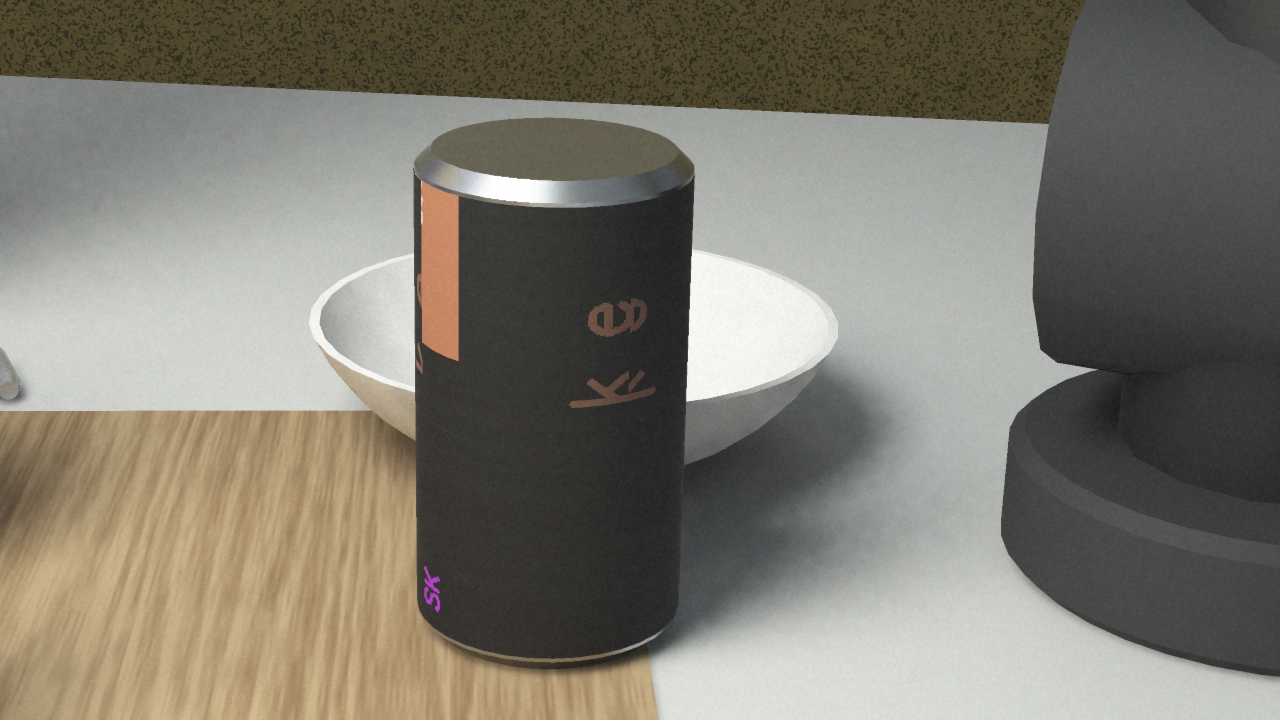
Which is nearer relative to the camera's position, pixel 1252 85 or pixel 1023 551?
pixel 1252 85

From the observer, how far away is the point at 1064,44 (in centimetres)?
315.7

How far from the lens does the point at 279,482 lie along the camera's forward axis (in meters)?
0.623

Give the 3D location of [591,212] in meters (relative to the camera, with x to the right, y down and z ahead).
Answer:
(-0.011, -0.033, 0.480)

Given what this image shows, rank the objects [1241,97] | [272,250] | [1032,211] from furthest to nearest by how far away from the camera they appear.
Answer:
1. [1032,211]
2. [272,250]
3. [1241,97]

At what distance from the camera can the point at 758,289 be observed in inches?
27.31

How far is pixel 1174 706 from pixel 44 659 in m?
0.271

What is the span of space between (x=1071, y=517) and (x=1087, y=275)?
63 mm

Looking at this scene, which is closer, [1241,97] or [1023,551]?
[1241,97]

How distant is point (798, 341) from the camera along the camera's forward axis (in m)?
0.665

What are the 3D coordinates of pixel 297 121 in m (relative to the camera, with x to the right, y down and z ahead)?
(-0.162, -0.113, 1.021)

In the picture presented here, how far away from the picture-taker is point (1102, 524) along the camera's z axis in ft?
1.773

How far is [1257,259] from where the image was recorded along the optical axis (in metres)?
0.514

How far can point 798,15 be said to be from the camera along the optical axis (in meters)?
3.154

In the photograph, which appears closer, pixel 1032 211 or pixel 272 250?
pixel 272 250

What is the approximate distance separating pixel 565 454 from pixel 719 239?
14.67 inches

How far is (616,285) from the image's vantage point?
48.9 cm

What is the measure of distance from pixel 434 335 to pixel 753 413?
0.423 feet

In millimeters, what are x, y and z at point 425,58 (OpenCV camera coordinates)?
(-316, -445, 3192)

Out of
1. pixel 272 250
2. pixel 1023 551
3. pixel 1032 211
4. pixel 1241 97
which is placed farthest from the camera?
pixel 1032 211

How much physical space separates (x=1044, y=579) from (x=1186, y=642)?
0.044 meters

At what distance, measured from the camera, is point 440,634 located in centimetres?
52.9

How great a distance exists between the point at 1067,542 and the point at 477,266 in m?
0.173
